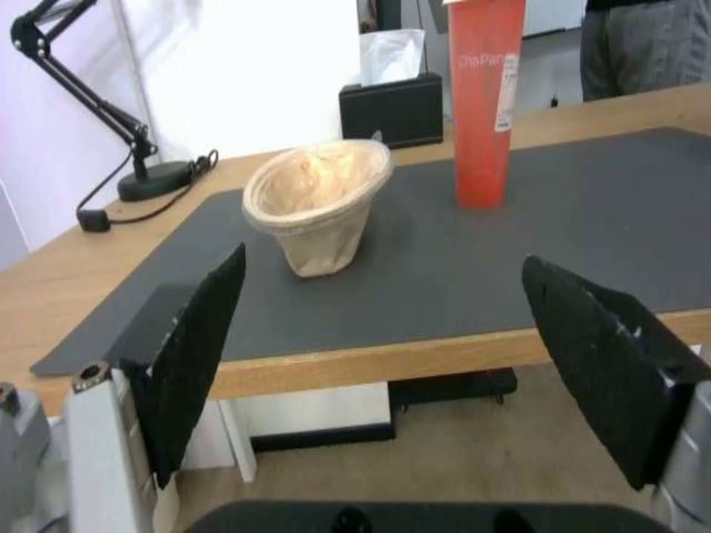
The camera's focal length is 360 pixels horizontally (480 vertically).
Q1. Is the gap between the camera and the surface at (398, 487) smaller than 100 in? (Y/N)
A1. Y

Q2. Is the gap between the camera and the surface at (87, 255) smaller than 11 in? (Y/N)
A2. N

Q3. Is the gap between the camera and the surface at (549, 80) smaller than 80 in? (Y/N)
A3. N

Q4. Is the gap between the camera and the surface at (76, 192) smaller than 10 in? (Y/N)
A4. N

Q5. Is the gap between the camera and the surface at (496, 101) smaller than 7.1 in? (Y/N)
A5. N

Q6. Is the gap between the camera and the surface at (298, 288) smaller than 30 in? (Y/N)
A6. Y

